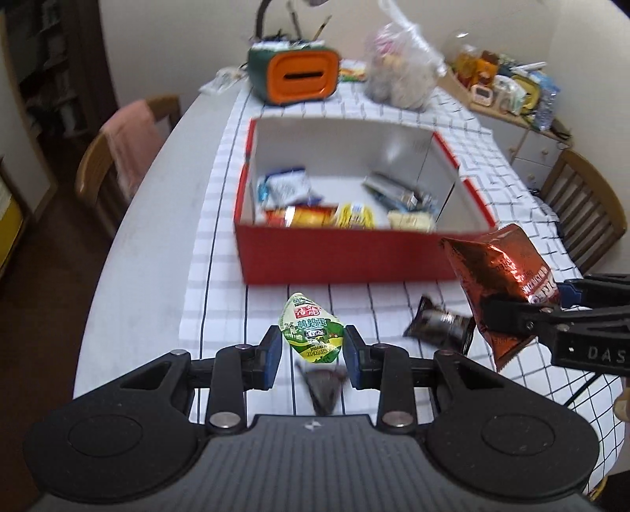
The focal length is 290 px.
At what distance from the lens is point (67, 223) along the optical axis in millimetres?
1372

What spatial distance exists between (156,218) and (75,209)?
1707mm

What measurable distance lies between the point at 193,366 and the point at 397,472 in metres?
0.075

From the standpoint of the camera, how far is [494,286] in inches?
6.37

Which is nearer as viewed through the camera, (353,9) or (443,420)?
(443,420)

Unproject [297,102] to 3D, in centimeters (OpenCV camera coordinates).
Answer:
(-3.4, -38.1, 63.4)

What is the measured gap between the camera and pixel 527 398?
0.056 m

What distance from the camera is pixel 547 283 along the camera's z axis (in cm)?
14.5

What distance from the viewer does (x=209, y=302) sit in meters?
0.319

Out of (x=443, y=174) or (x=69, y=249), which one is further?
(x=69, y=249)

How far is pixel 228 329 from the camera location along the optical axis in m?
0.302

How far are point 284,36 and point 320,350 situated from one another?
28.78 inches

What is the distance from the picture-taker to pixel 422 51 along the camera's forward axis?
0.498m

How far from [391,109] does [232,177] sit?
0.447 metres

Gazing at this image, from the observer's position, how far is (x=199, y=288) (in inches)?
12.96

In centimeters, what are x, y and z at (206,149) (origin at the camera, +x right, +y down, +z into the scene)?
(-19.9, -21.3, 50.5)

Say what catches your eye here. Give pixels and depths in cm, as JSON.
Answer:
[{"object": "box", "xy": [346, 255], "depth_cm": 29.4}, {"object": "bag", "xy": [401, 78], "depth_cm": 60.6}, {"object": "bin", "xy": [293, 75], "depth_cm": 57.0}, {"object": "table", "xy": [158, 220], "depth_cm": 39.0}]
